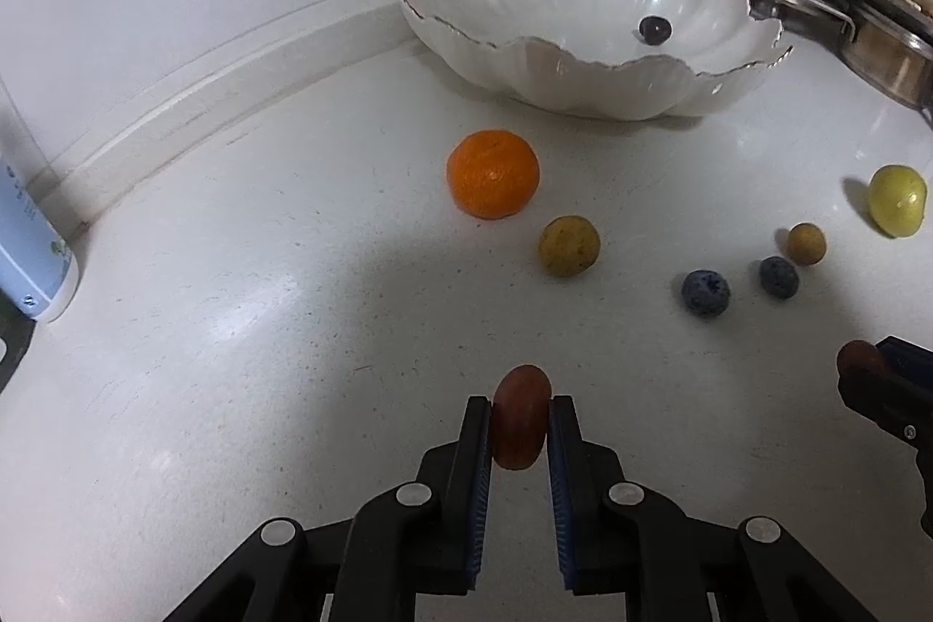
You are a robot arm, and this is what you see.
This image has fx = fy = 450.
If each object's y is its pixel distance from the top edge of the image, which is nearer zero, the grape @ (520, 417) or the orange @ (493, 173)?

The orange

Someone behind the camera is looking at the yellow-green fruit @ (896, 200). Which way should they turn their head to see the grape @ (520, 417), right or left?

Left

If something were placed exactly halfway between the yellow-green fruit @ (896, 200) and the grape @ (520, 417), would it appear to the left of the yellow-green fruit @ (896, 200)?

Yes

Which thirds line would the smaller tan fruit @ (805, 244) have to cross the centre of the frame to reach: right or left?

Left

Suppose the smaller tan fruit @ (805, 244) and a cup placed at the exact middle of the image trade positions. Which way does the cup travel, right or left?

Right

